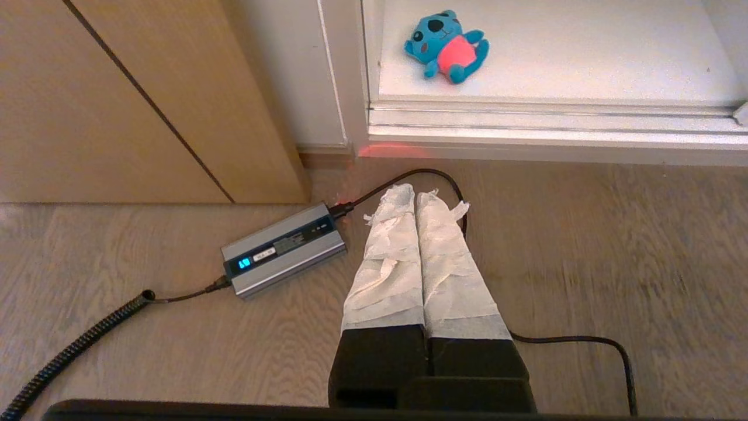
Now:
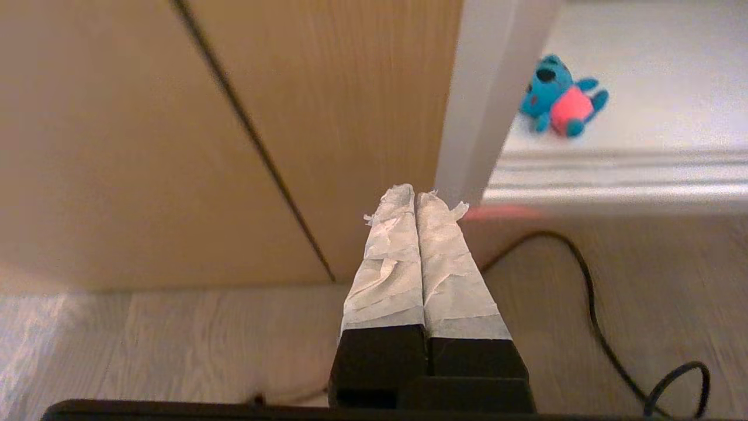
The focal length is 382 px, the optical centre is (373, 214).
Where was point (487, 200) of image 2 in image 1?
[374, 136]
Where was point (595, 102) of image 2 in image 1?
[477, 50]
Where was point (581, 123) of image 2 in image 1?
[465, 70]
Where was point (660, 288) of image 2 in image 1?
[527, 223]
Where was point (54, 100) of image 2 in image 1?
out of view
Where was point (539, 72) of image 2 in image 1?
[430, 23]
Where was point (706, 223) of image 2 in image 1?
[580, 169]
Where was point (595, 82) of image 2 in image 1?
[481, 33]
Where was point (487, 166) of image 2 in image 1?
[355, 93]
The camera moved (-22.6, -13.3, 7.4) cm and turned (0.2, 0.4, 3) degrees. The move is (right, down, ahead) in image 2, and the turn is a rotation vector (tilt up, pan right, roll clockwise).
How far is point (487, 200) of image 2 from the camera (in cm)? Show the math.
Match in image 1: (374, 136)
Lens distortion: small
Corrected for the turn = (374, 136) rotated by (-0.2, -0.4, -3) degrees = (367, 138)
Shift in x = 367 - 487 = -120 px
Pixels from centre = 367 - 373 = -6 px
Depth = (focal length * move right - pixels from centre * move ahead) / shift = (382 * (-22.6) - (-6) * 7.4) / (-120) = (-8633.2 - (-44.4)) / (-120) = -8588.8 / (-120) = 71.6 cm
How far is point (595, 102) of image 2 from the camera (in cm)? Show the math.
Match in image 1: (477, 50)
Lens distortion: small
Corrected for the turn = (477, 50) rotated by (-0.2, -0.4, -3) degrees = (465, 47)
Shift in x = 465 - 595 = -130 px
Pixels from centre = 465 - 373 = 92 px
Depth = (focal length * move right - pixels from centre * move ahead) / shift = (382 * (-22.6) - 92 * 7.4) / (-130) = (-8633.2 - 680.8) / (-130) = -9314 / (-130) = 71.6 cm
